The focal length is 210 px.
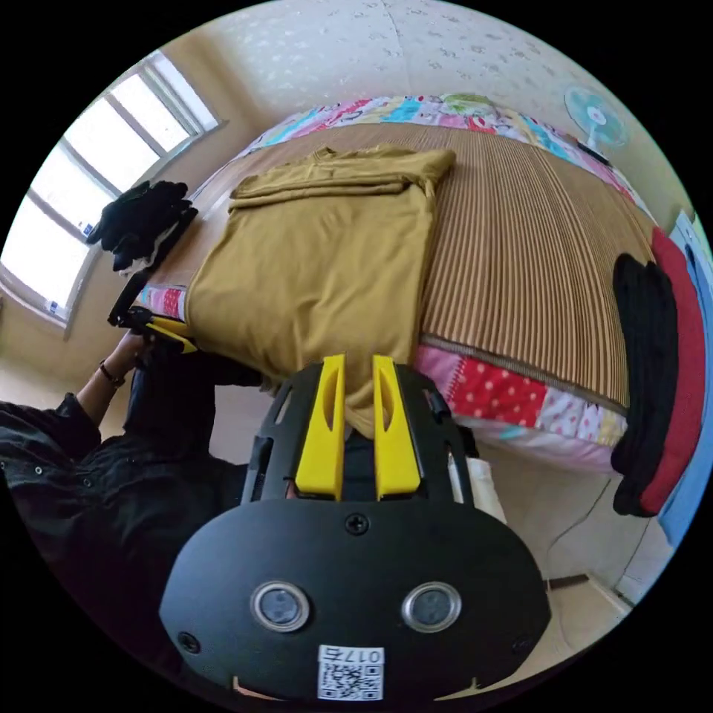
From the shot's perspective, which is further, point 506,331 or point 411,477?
point 506,331

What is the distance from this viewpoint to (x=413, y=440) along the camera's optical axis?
0.072 meters

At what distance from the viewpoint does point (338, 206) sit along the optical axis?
0.302m

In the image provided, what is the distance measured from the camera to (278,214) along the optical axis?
33.3 centimetres

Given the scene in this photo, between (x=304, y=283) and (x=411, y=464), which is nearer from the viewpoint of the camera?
(x=411, y=464)

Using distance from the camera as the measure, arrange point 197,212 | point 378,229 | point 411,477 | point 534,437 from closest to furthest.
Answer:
point 411,477
point 534,437
point 378,229
point 197,212

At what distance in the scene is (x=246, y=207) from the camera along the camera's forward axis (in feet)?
1.223

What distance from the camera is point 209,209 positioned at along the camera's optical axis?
0.525 m

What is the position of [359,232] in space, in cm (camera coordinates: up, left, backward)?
(19.4, -0.7, -27.0)

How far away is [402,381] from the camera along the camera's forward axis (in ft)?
0.324

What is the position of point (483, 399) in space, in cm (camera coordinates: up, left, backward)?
(-3.9, -14.0, -19.8)

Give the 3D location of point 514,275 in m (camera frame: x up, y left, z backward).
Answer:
(0.116, -0.210, -0.209)

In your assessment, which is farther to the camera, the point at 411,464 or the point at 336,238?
the point at 336,238

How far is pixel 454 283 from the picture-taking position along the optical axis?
22.3 cm

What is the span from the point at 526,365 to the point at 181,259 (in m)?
0.822

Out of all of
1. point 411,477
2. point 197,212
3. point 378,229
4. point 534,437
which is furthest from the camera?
point 197,212

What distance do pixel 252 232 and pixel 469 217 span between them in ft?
1.290

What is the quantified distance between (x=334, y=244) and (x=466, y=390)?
261 millimetres

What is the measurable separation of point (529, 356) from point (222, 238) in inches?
22.73

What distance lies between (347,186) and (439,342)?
34.7cm

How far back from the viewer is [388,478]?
0.060 m

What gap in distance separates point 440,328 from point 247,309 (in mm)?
268

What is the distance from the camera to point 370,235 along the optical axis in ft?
0.859
